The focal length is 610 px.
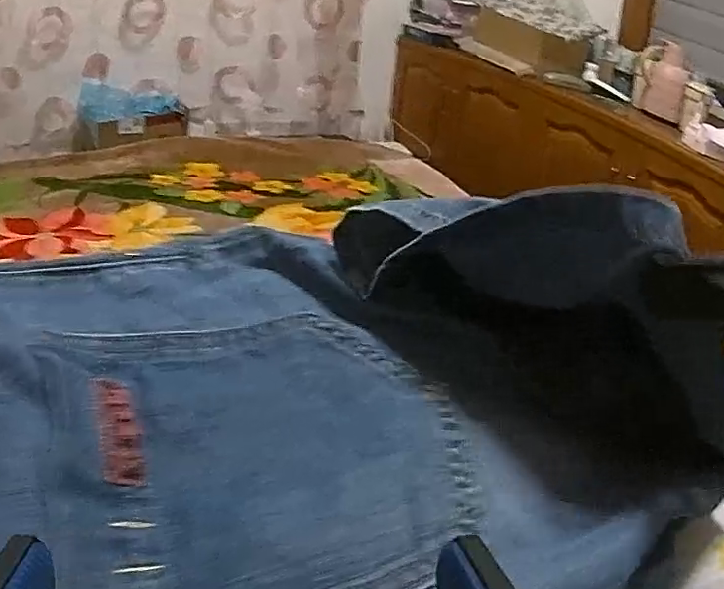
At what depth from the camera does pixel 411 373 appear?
0.26 metres

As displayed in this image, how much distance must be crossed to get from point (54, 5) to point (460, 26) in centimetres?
129.8

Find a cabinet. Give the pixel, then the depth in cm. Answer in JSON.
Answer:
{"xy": [577, 143], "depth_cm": 156.6}

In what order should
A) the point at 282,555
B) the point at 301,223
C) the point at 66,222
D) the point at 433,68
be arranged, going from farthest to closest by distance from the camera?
1. the point at 433,68
2. the point at 301,223
3. the point at 66,222
4. the point at 282,555

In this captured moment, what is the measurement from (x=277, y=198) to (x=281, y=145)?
332 mm

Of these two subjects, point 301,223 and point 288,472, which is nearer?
point 288,472

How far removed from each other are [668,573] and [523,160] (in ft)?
5.45

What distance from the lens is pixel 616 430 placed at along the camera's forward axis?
246mm

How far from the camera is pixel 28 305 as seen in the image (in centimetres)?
23.6

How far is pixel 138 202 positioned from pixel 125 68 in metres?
0.95

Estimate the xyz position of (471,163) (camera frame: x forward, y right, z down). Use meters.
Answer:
(1.970, 0.367, -0.434)

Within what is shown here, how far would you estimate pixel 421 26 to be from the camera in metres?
2.08

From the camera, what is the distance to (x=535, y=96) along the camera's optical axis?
167.6 centimetres

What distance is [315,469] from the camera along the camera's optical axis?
0.21 m

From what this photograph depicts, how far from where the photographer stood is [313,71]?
2.04 m

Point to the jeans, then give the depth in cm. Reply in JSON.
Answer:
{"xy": [220, 480], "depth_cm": 19.3}

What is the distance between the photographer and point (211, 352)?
244 mm

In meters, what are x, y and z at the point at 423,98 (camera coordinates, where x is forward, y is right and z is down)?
(2.133, 0.241, -0.706)

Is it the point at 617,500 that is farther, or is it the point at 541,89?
the point at 541,89
